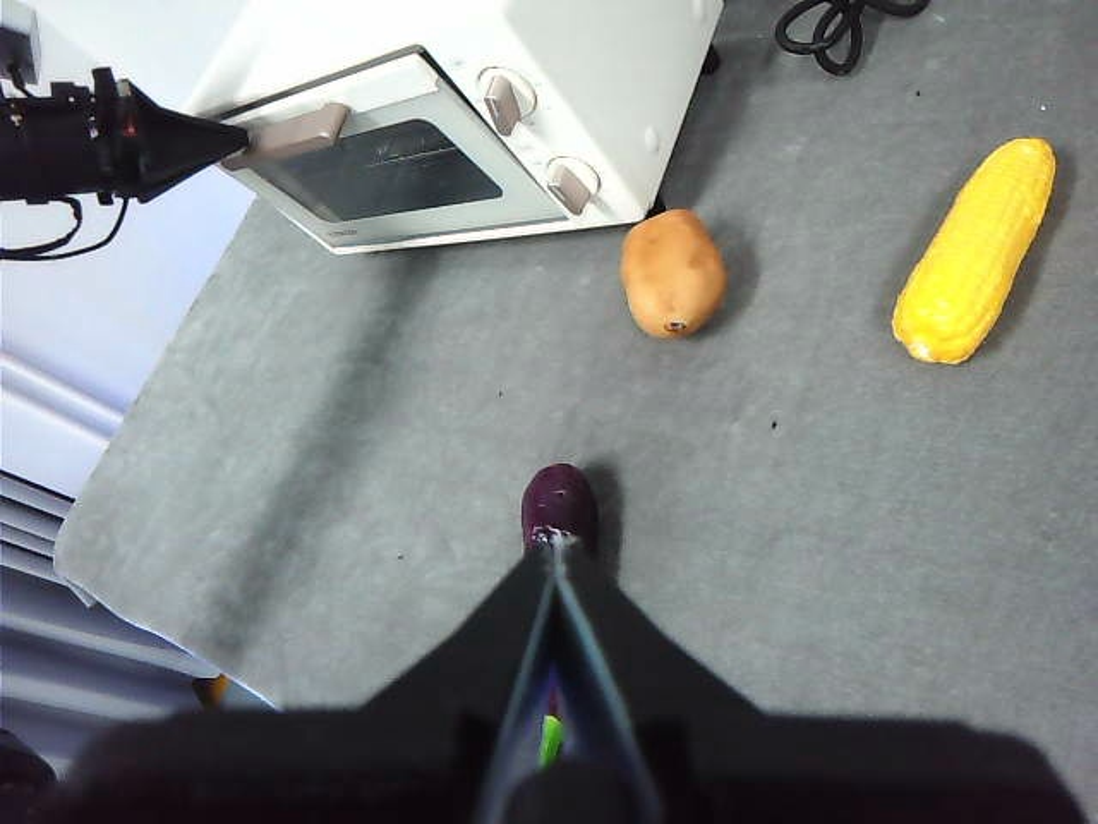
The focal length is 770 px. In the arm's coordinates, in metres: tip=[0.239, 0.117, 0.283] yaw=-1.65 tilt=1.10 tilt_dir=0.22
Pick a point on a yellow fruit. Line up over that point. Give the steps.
Yellow fruit: pixel (951, 301)
Spot straight below the gripper: (885, 818)
Gap right in the picture ≈ 0.091 m
Gap up in the picture ≈ 0.207 m
Picture right, in the arm's axes = (cos(yaw), sin(yaw)) = (cos(-1.65), sin(-1.65)) = (-0.079, -0.997)
Picture up, in the arm's axes = (-sin(yaw), cos(yaw)) = (0.997, -0.079)
Move = gap right · picture right + gap up · picture up = 0.091 · (-0.079, -0.997) + 0.207 · (0.997, -0.079) = (0.199, -0.107) m
Target = tip + move = (0.239, 0.117) + (0.199, -0.107) = (0.438, 0.010) m
Distance to move = √(0.199² + (-0.107)²) = 0.226 m
Lined up already (within 0.02 m)? 0.226 ≥ 0.02, so no
